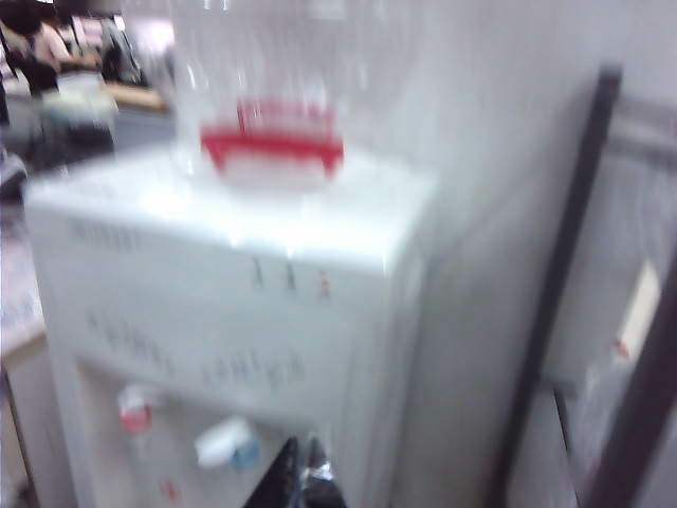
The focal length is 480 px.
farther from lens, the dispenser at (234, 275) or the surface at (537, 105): The surface at (537, 105).
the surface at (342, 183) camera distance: 41.7 cm.
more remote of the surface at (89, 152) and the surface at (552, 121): The surface at (89, 152).
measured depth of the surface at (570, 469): 46.8 cm.
